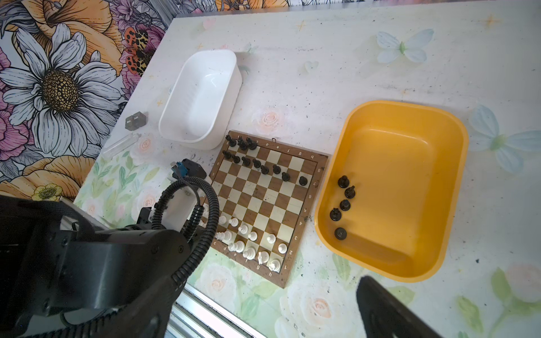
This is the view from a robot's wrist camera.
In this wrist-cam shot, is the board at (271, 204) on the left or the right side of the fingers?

Right, I think.

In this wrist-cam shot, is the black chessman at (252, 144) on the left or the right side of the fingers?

Left, I think.

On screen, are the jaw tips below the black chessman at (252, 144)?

Yes.

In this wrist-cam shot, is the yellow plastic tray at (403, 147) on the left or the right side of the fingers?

Right, I think.

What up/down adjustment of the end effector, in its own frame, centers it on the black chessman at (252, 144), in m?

Go 0.038 metres down.

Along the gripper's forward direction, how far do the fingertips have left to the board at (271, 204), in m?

0.248 metres.

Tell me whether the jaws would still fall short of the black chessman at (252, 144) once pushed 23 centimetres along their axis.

yes

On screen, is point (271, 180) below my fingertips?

No.

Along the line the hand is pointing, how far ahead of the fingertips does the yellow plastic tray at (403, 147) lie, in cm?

26.3 centimetres in the pointing direction.

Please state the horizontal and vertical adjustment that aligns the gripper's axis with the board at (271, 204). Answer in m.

The gripper should go 0.015 metres right and 0.124 metres down.

